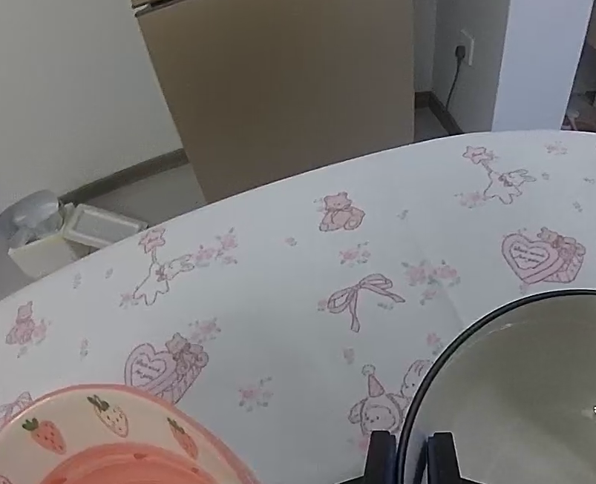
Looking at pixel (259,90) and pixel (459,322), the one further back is pixel (259,90).
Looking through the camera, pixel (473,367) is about thirteen centimetres away.
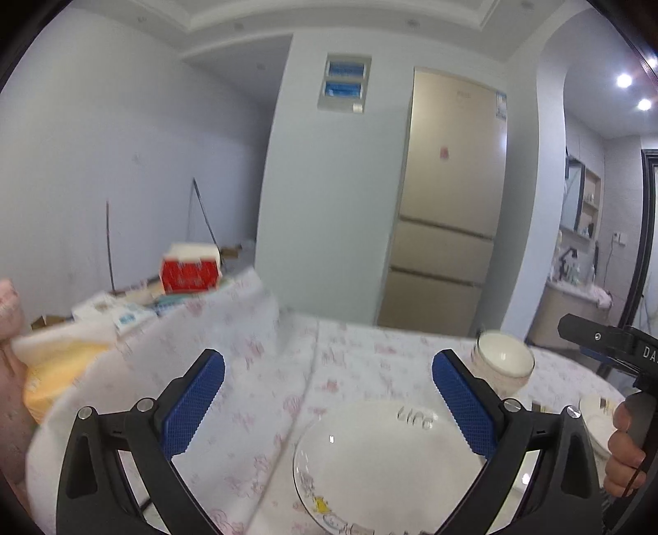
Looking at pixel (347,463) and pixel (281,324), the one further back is pixel (281,324).
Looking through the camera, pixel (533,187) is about one hundred one centimetres away.
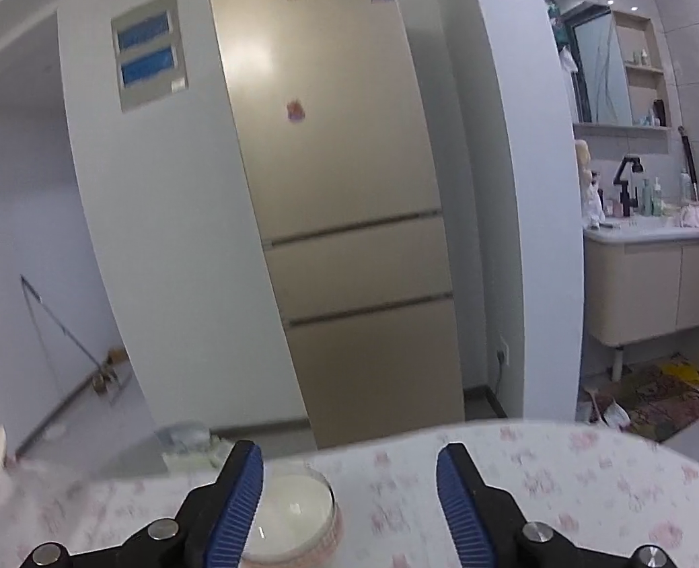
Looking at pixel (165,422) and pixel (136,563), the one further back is pixel (165,422).
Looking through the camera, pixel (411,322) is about one hundred twenty-one centimetres away.
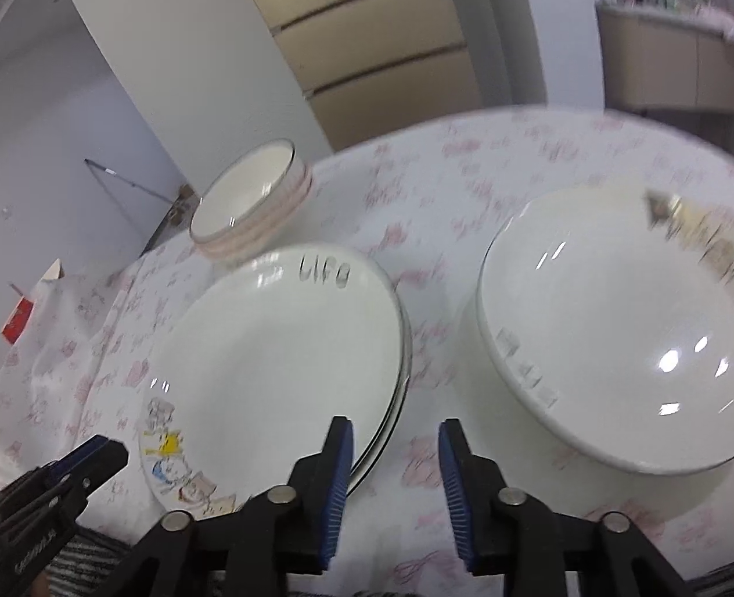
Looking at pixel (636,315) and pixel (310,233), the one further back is pixel (310,233).
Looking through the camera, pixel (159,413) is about twenty-three centimetres away.
